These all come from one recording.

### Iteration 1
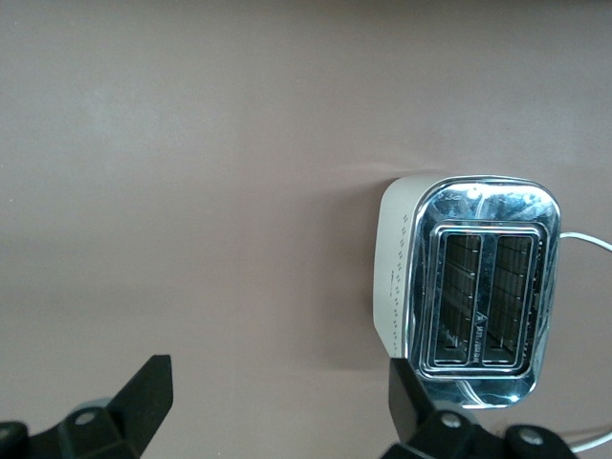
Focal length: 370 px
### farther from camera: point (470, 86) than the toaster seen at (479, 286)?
Yes

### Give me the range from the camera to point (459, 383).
0.393 metres


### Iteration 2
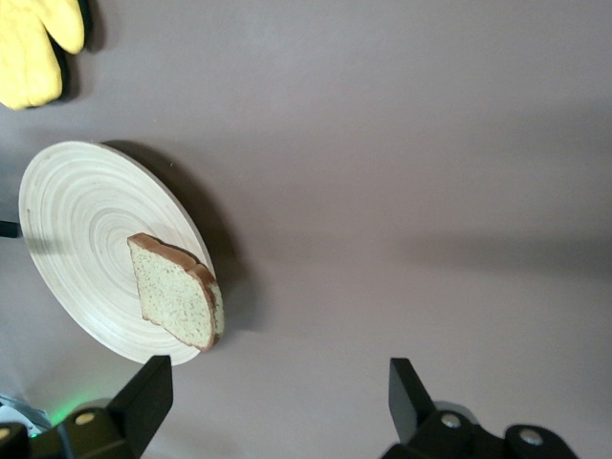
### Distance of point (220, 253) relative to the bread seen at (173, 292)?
0.066 metres

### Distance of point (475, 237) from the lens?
0.312 metres

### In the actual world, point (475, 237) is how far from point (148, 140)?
0.349 metres

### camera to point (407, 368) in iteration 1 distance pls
0.134 metres

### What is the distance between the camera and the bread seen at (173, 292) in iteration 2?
0.409 metres

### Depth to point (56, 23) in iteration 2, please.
0.367 metres

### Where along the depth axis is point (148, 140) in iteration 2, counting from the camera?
0.409 metres

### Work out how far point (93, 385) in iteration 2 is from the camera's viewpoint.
0.675 metres

